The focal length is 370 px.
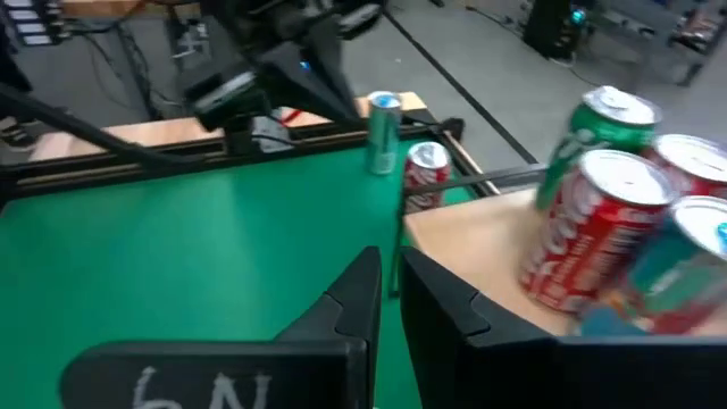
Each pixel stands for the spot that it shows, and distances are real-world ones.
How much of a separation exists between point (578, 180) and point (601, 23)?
3.635 m

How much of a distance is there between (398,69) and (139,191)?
2513 millimetres

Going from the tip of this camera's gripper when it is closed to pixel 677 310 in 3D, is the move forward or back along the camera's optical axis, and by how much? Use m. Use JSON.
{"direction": "forward", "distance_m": 0.091}

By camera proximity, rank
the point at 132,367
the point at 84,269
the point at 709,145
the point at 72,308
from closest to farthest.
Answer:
1. the point at 132,367
2. the point at 709,145
3. the point at 72,308
4. the point at 84,269

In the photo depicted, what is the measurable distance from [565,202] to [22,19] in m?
1.840

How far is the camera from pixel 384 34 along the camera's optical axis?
334.4 cm

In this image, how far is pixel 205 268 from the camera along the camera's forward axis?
1.611ft

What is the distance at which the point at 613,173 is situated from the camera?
0.774 feet

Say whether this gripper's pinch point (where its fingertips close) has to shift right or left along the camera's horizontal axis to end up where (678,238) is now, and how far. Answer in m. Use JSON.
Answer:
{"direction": "right", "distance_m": 0.155}

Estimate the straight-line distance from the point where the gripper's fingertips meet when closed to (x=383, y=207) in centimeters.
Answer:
47.9

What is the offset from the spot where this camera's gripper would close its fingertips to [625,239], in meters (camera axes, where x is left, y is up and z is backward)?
(-0.153, -0.005, -0.117)

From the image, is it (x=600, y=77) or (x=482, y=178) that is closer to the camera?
(x=482, y=178)

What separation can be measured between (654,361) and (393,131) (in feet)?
1.858

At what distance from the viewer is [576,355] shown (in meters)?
0.035

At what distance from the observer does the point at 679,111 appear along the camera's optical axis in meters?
2.503

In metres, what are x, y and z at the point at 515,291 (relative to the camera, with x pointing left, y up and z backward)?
(-0.130, -0.076, -0.311)

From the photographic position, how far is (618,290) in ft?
0.752

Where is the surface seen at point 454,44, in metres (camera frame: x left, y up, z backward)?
(-0.821, 1.363, -3.214)

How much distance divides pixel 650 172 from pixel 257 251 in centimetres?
44.2

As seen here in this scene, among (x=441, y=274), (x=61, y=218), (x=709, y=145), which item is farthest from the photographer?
(x=61, y=218)

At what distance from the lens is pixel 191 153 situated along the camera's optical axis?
0.665m

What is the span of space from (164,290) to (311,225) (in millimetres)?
211

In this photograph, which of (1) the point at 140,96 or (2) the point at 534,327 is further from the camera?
(1) the point at 140,96

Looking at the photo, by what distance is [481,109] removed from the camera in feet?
7.923

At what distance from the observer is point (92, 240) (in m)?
0.518

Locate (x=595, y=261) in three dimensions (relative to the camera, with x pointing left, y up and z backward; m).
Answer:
(-0.157, -0.041, -0.244)

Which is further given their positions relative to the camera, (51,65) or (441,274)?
(51,65)
